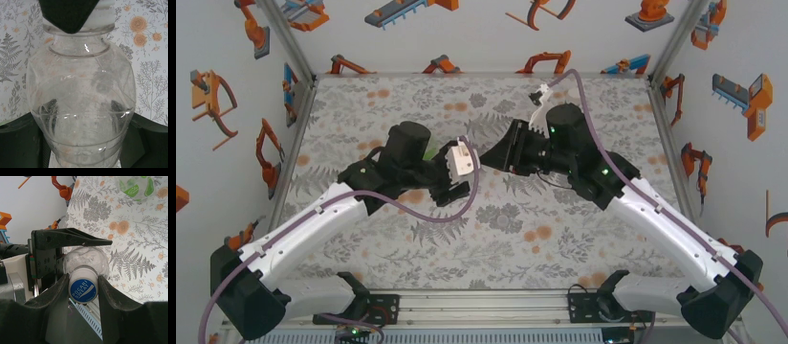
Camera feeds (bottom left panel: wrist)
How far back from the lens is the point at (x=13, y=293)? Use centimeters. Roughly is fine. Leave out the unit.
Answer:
12
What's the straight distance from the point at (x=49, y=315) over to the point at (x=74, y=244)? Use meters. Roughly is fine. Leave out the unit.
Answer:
0.14
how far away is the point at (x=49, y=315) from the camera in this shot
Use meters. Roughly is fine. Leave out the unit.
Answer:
0.06
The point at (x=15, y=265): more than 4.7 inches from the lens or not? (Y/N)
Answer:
Y.
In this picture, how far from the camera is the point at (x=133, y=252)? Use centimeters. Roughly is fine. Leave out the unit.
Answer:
42
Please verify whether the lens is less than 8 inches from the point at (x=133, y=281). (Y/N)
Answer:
N.
